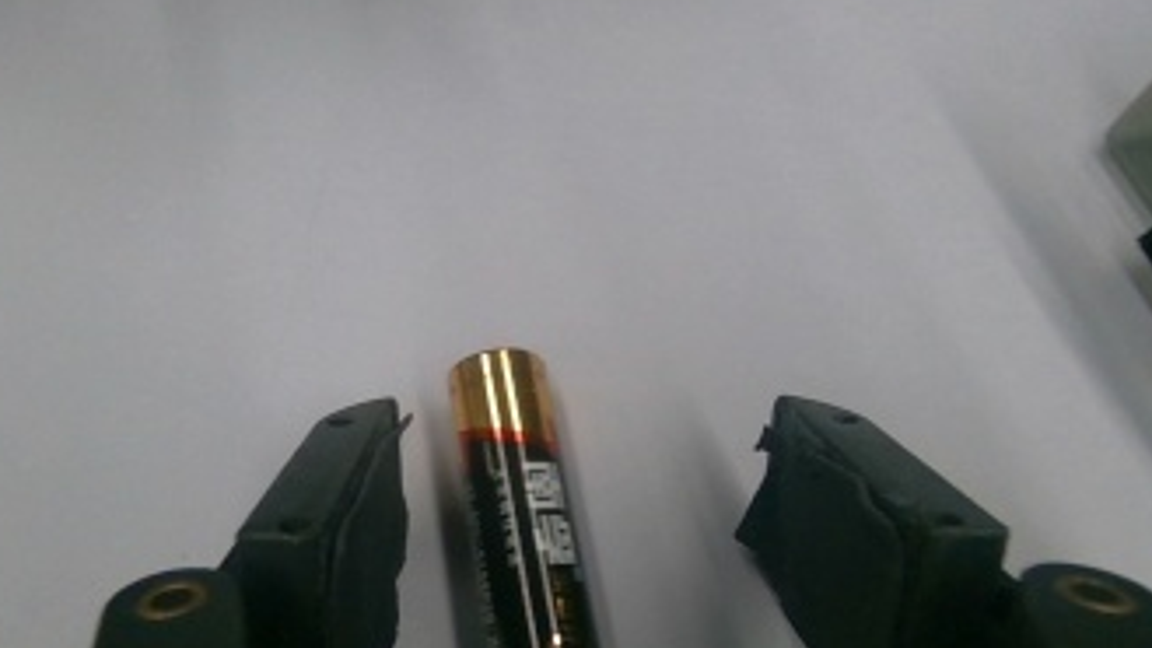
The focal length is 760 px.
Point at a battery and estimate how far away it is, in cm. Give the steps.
Position in the image: (533, 534)
Edge pixels: (473, 546), (573, 528)
Span in pixels = sqrt((573 - 473)**2 + (546 - 528)**2) = 102 px
True span ~ 1.3 cm
Distance = focal length * true span / span in pixels = 760 * 1.3 / 102 = 9.7 cm
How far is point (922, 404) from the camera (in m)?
0.12
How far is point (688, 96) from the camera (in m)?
0.14
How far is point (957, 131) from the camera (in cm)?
14.0
